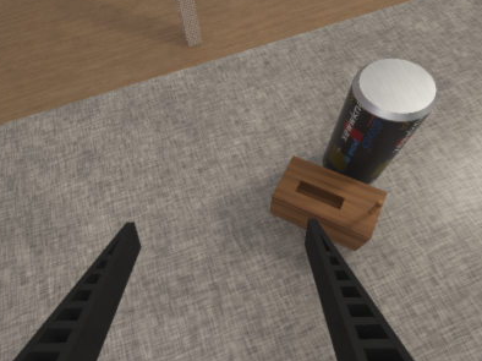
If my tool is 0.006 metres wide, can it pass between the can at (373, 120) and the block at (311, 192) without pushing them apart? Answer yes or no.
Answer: yes
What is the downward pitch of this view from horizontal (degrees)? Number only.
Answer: 61
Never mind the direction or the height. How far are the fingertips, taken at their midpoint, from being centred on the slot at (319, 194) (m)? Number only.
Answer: 0.112
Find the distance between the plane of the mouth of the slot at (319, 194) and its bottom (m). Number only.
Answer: 0.017
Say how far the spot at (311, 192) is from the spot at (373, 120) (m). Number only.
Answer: 0.094
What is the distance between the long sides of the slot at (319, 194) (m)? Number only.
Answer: 0.014
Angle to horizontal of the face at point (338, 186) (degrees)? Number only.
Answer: 1
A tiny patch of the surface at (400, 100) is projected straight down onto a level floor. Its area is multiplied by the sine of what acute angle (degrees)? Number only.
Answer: 90
